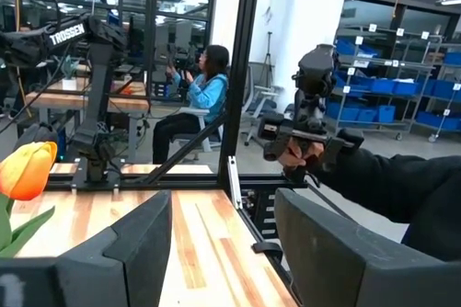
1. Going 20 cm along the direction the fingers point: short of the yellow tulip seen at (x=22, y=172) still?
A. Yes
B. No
B. No
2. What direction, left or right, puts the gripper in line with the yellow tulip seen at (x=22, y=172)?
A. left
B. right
A. left
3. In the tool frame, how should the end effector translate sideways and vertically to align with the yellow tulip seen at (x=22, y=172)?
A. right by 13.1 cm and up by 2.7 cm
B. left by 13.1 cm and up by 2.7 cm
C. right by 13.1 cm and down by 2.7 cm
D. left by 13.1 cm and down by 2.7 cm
D. left by 13.1 cm and down by 2.7 cm
